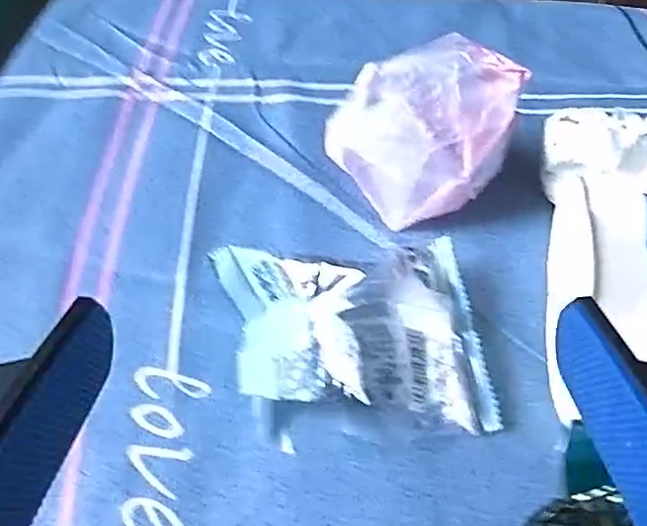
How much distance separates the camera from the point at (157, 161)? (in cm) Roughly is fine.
About 27 cm.
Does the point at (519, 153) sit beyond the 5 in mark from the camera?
yes
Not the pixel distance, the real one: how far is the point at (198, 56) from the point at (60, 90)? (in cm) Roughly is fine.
Looks like 8 cm.
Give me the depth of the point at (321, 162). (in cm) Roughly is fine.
Depth: 28 cm.
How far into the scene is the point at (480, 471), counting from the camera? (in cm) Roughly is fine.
Depth: 19 cm.
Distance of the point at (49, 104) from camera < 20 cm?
no
